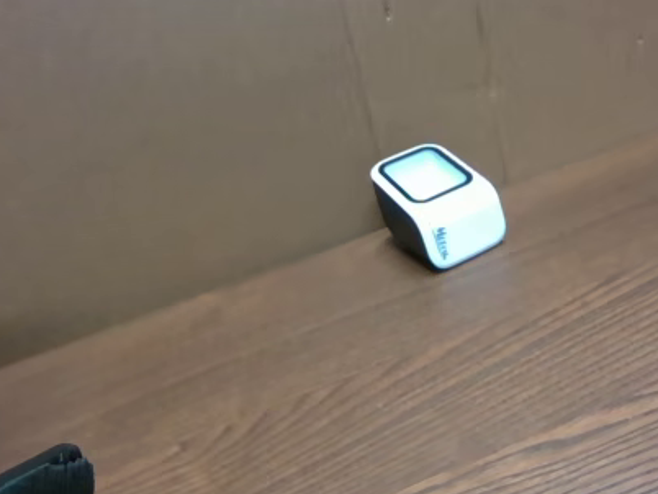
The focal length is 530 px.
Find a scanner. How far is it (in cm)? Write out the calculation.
Pixel: (437, 205)
Endpoints: (389, 228), (487, 179)
Span in the image = √((487 − 389)² + (228 − 179)²) = 110 px
True span ≈ 11.0 cm
Depth = focal length × true span / span in the image = 530 × 11.0 / 110 = 53.0 cm
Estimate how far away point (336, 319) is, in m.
0.487
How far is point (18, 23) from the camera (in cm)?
48.7
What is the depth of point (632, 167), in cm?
59.7
